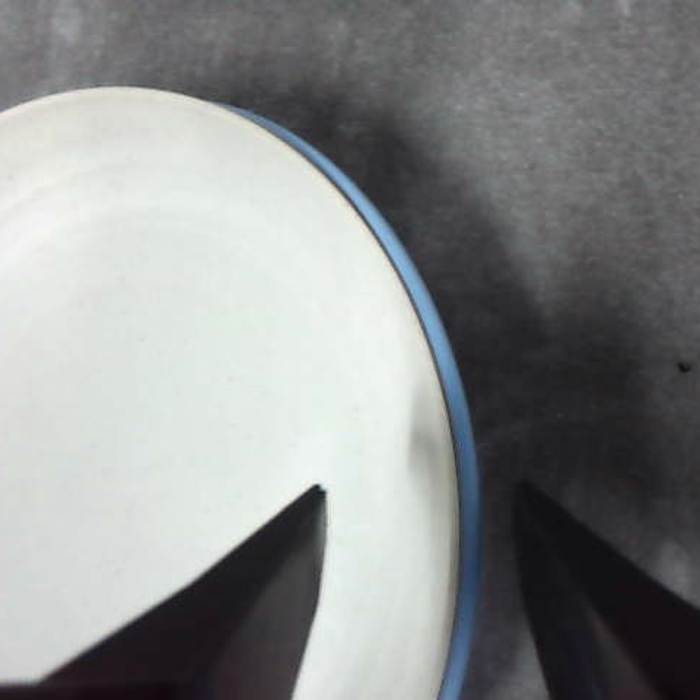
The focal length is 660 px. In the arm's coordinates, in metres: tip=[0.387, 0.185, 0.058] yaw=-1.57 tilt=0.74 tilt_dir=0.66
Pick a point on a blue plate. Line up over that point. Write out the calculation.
Blue plate: at (454, 407)
Spot straight below the gripper: (432, 505)
Error right in the picture ~ 0.007 m
Error up in the picture ~ 0.018 m
Picture right, in the arm's axes = (cos(yaw), sin(yaw)) = (cos(-1.57), sin(-1.57)) = (0.001, -1.000)
Picture up, in the arm's axes = (-sin(yaw), cos(yaw)) = (1.000, 0.001)
Move = error right * picture right + error up * picture up = 0.007 * (0.001, -1.000) + 0.018 * (1.000, 0.001) = (0.018, -0.007) m
Goal = tip + move = (0.387, 0.185) + (0.018, -0.007) = (0.405, 0.178) m
Length of the move = sqrt(0.018**2 + (-0.007)**2) = 0.019 m
Already lined up (within 0.02 m)? 0.019 < 0.02, so yes
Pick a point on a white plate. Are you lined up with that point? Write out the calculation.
White plate: at (159, 334)
Spot straight below the gripper: (432, 505)
Error right in the picture ~ -0.085 m
Error up in the picture ~ 0.043 m
Picture right, in the arm's axes = (cos(yaw), sin(yaw)) = (cos(-1.57), sin(-1.57)) = (0.001, -1.000)
Picture up, in the arm's axes = (-sin(yaw), cos(yaw)) = (1.000, 0.001)
Move = error right * picture right + error up * picture up = -0.085 * (0.001, -1.000) + 0.043 * (1.000, 0.001) = (0.043, 0.085) m
Goal = tip + move = (0.387, 0.185) + (0.043, 0.085) = (0.430, 0.270) m
Length of the move = sqrt(0.043**2 + 0.085**2) = 0.095 m
Lined up (within 0.02 m)? 0.095 >= 0.02, so no
